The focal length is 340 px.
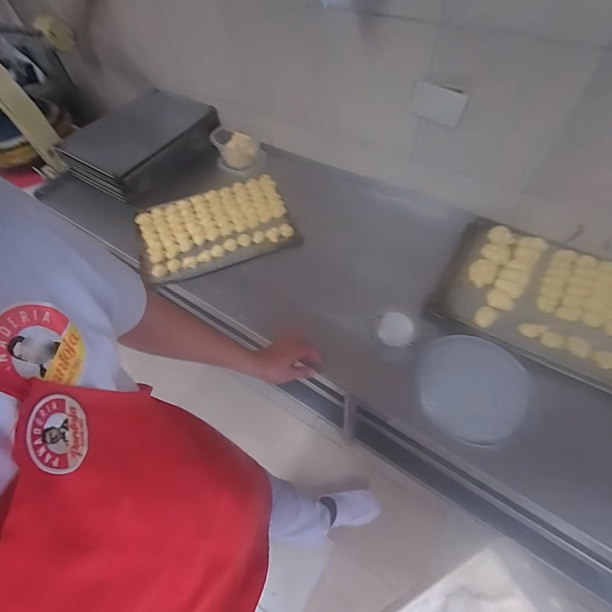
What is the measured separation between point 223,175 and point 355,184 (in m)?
0.47

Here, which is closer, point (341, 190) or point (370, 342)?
point (370, 342)

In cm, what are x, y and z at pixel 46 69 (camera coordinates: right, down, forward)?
(-129.5, -118.5, 169.1)

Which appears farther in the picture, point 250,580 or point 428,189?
point 428,189

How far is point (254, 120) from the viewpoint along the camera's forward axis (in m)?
1.15

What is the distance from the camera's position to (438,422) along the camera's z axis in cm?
65.4

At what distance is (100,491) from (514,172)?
100.2 centimetres

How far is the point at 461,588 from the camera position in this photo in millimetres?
519

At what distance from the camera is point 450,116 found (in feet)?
2.70

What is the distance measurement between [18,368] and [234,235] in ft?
2.62

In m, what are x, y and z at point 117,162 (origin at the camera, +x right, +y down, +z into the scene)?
(-0.899, -0.684, 1.612)

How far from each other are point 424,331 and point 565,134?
0.54 meters

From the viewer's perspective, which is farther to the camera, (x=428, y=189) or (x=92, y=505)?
(x=428, y=189)

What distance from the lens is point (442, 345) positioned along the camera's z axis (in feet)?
2.40

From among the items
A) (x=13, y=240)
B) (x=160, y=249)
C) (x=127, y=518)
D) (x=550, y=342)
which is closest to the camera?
(x=13, y=240)

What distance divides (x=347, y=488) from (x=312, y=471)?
0.14 m

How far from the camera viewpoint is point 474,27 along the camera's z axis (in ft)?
2.03

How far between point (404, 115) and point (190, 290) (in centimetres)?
74.0

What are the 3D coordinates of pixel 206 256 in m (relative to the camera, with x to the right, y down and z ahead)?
(-0.277, -0.138, 0.944)

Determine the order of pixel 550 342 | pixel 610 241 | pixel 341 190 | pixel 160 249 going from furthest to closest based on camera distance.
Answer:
pixel 341 190 > pixel 160 249 > pixel 610 241 > pixel 550 342

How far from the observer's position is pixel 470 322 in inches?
29.00

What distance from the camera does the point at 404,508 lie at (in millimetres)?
1173

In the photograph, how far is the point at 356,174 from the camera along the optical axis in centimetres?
111.9
